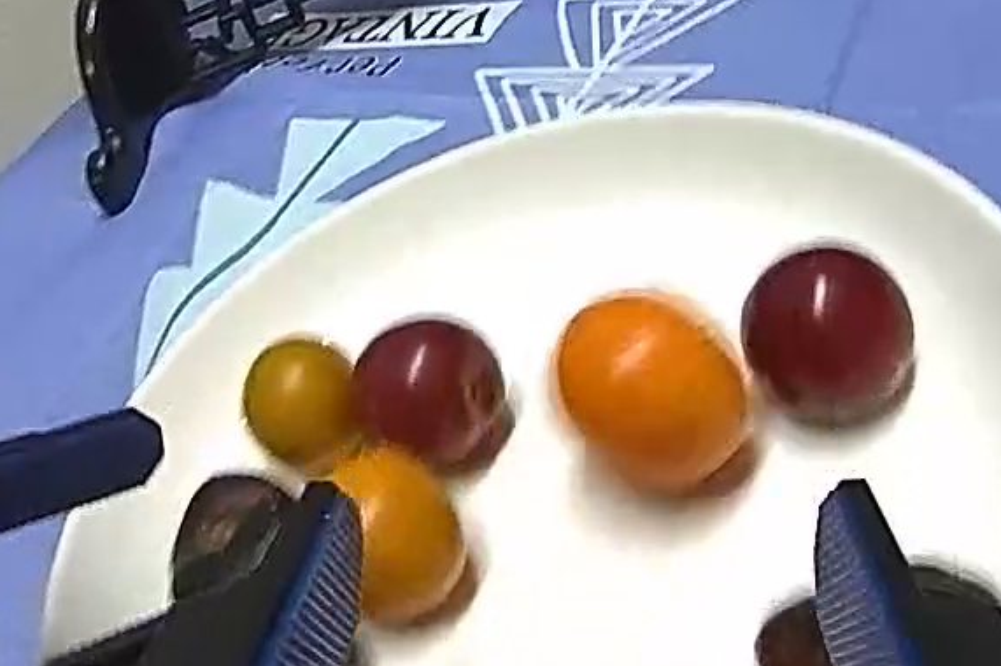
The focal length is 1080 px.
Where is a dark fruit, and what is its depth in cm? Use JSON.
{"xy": [824, 325], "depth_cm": 23.3}
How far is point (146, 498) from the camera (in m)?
0.279
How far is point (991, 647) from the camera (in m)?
0.089
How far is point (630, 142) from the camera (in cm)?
32.2
